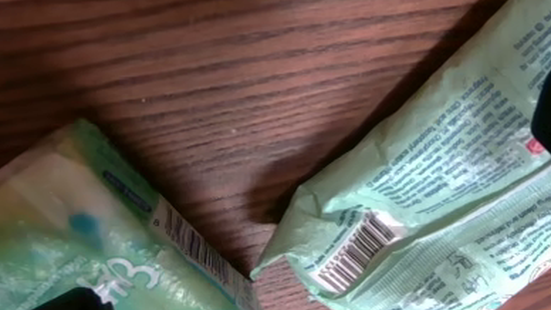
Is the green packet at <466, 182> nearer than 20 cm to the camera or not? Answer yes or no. yes
